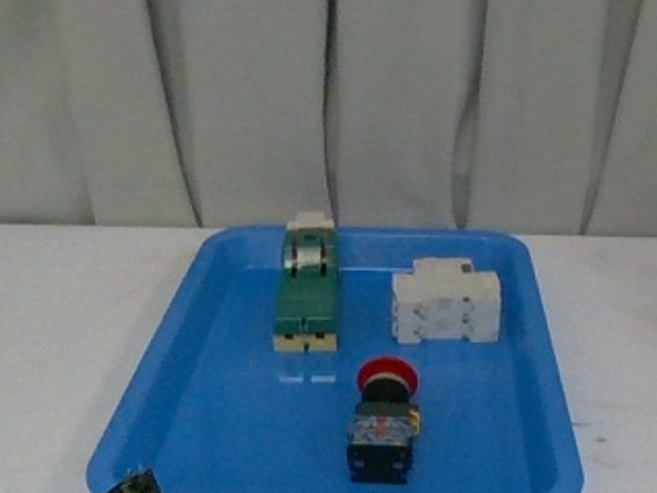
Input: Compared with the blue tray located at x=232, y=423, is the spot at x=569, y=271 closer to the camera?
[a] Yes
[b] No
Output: [b]
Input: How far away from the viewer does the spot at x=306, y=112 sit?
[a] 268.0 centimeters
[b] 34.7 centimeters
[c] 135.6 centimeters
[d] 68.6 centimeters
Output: [d]
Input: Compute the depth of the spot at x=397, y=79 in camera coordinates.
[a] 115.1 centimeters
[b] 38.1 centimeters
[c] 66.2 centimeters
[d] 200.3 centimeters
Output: [c]
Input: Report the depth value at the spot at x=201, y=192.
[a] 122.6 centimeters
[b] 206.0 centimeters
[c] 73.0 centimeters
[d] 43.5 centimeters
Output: [c]
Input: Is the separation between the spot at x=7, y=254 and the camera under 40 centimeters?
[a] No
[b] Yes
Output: [a]
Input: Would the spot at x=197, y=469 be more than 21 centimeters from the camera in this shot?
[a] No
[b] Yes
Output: [b]
